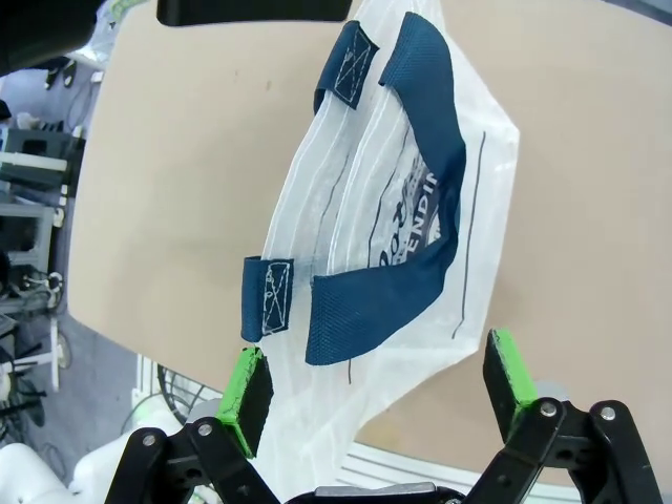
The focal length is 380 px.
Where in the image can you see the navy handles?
(425,158)

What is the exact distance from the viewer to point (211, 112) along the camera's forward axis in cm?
47.5

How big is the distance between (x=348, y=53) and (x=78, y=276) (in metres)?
0.59

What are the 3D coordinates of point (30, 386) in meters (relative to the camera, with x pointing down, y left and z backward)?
(0.718, 1.749, -1.552)

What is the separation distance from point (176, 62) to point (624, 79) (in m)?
0.63

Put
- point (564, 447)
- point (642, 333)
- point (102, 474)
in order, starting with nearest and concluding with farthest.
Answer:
point (564, 447) → point (642, 333) → point (102, 474)

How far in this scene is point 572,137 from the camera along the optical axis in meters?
0.35

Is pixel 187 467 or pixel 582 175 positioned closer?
pixel 187 467

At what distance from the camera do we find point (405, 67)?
149mm

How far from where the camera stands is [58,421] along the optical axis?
59.86 inches

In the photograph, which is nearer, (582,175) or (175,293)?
(582,175)

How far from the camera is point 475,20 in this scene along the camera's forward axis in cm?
38.4

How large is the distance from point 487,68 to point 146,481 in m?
0.46

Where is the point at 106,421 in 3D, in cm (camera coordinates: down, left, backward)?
(74.7, 108.2, -141.5)

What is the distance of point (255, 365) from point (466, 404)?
0.32 meters

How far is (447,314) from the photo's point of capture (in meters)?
0.38

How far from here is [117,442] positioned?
51.0 centimetres

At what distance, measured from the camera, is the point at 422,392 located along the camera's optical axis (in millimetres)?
384
